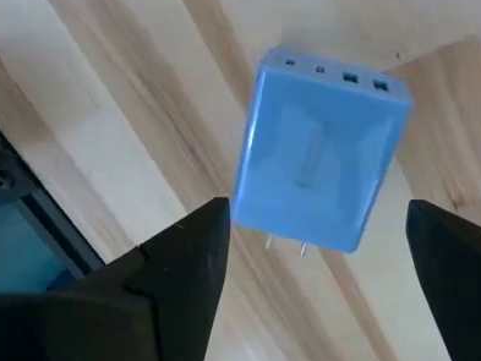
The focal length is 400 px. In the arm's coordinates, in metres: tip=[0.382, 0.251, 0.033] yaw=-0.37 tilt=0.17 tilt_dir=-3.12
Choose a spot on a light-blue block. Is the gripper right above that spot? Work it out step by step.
Light-blue block: pixel (332, 108)
Where the gripper would land: (323, 195)
Offset right in the picture ≈ 0.001 m
Offset up in the picture ≈ 0.027 m
Picture right, in the arm's axes = (cos(yaw), sin(yaw)) = (cos(-0.37), sin(-0.37)) = (0.932, -0.362)
Picture up, in the arm's axes = (-sin(yaw), cos(yaw)) = (0.362, 0.932)
Move = offset right × picture right + offset up × picture up = 0.001 × (0.932, -0.362) + 0.027 × (0.362, 0.932) = (0.011, 0.025) m
New position = tip + move = (0.382, 0.251) + (0.011, 0.025) = (0.393, 0.276) m
Length of the move = √(0.011² + 0.025²) = 0.027 m
Lined up (within 0.02 m)? 0.027 ≥ 0.02, so no
